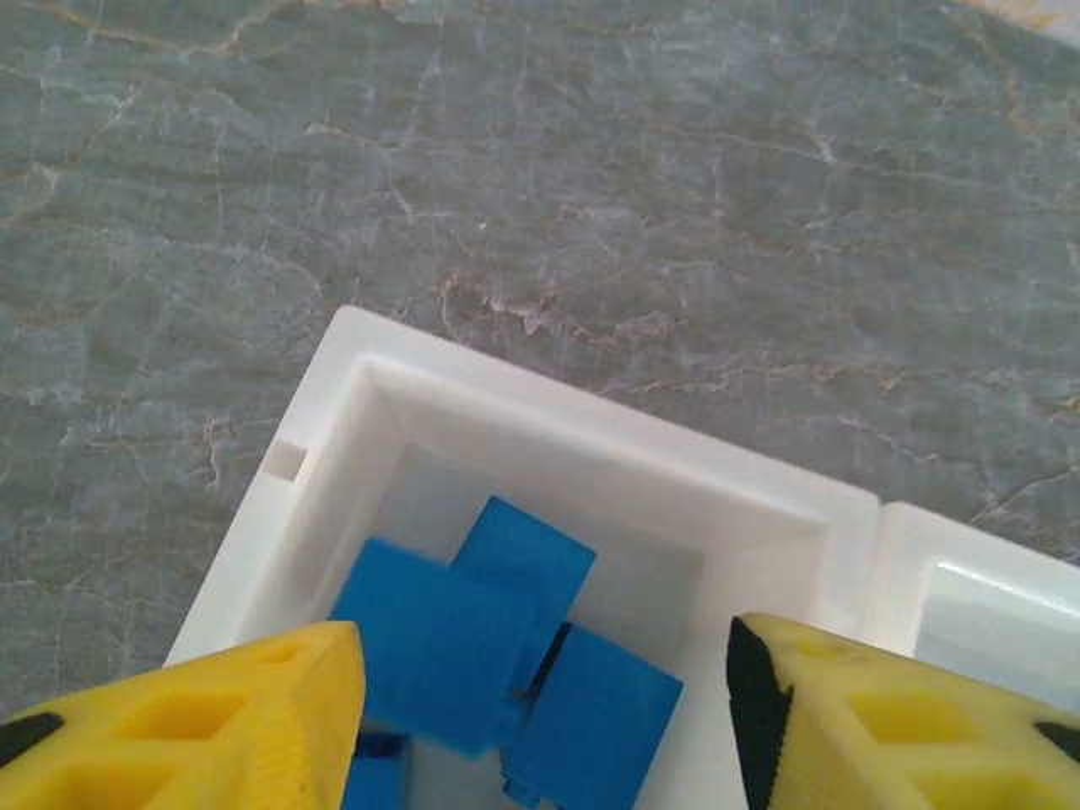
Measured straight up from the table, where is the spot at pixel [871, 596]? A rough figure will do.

8 centimeters

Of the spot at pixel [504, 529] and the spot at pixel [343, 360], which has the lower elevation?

the spot at pixel [504, 529]

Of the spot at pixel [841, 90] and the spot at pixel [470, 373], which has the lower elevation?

the spot at pixel [841, 90]

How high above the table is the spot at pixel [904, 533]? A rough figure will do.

8 centimeters

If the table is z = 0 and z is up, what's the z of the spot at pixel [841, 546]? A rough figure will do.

8 centimeters

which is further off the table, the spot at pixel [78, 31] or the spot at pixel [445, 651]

the spot at pixel [445, 651]

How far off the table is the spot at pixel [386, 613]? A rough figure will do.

6 centimeters

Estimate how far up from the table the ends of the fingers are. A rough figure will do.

11 centimeters

